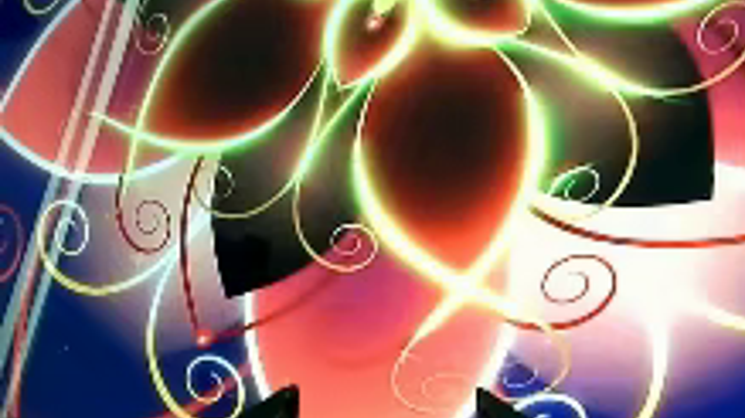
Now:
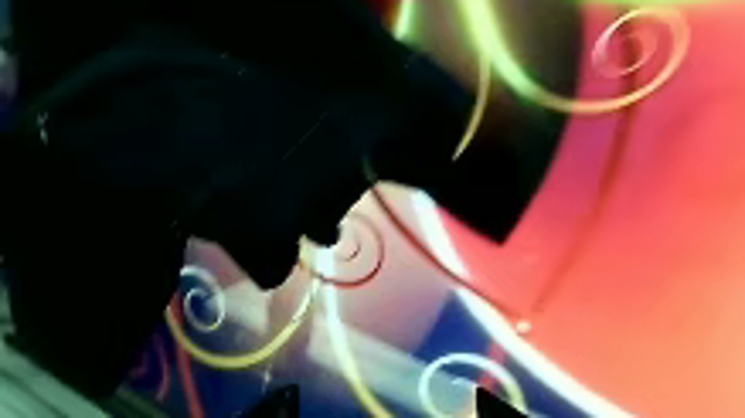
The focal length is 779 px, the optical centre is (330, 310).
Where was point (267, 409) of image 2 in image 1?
on the gripper
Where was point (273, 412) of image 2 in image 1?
on the gripper
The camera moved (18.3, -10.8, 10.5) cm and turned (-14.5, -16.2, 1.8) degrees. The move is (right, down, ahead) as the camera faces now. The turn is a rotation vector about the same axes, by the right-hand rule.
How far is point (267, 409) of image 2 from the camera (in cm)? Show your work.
In image 1: it moves with the camera, so can't triangulate
Depth ≈ 15.5 cm
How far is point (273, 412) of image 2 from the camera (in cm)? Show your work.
In image 1: it moves with the camera, so can't triangulate
Depth ≈ 15.3 cm
